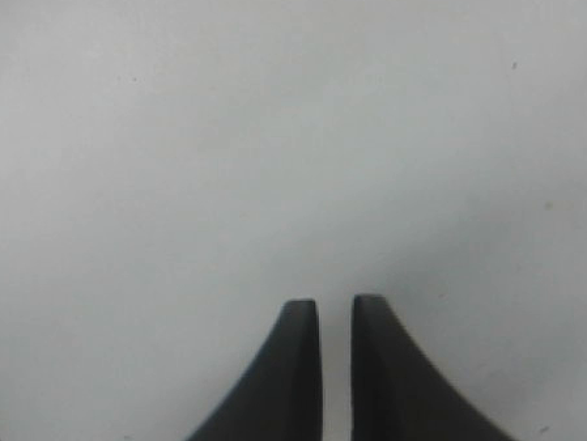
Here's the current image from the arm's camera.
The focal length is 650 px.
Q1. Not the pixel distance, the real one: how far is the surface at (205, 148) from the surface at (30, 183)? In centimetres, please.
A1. 7.1 cm

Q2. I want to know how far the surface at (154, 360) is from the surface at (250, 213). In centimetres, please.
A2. 7.3 cm

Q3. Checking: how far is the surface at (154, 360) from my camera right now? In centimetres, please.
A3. 28.5 cm

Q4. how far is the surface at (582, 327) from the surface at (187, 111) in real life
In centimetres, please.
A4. 20.5 cm

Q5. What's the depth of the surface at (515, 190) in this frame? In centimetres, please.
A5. 29.3 cm

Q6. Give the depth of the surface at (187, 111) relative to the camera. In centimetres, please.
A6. 27.5 cm

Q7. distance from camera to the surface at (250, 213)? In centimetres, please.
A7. 28.2 cm

